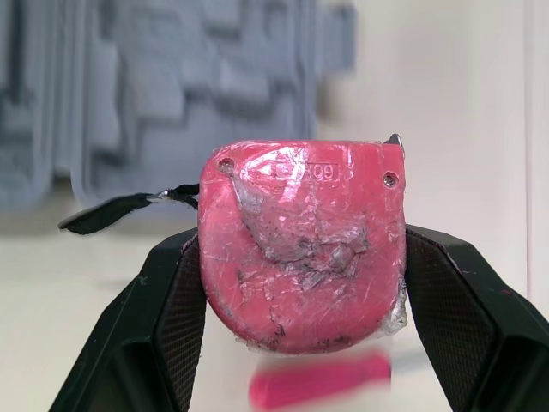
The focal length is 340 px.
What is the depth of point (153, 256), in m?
0.078
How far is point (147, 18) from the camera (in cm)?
17.6
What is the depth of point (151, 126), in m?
0.175
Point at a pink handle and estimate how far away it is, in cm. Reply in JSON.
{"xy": [286, 386], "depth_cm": 18.2}
